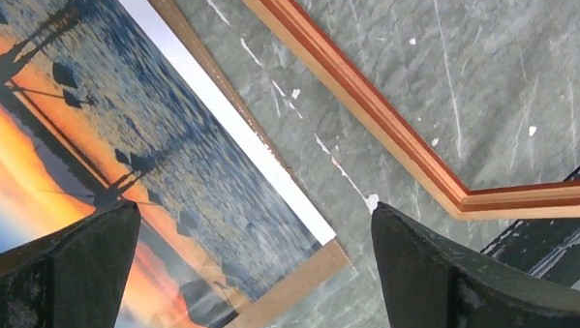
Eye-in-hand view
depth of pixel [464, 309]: 8.1 cm
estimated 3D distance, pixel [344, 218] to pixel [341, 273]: 5.7 cm
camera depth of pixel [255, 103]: 34.2 cm
